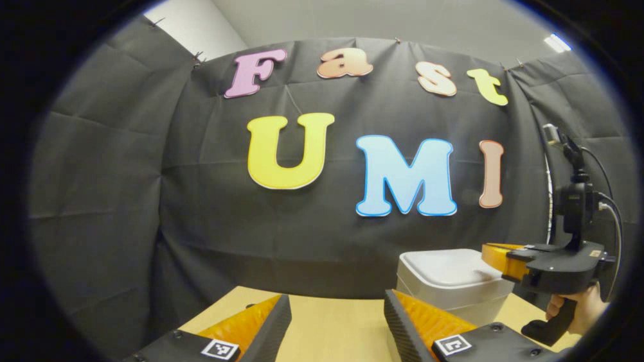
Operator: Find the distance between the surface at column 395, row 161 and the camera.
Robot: 649 millimetres
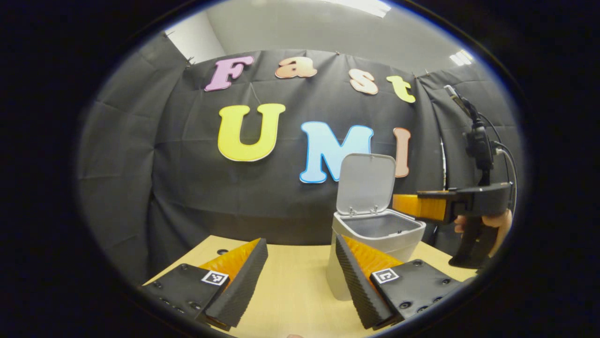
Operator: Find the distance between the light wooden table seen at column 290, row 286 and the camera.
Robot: 347 millimetres
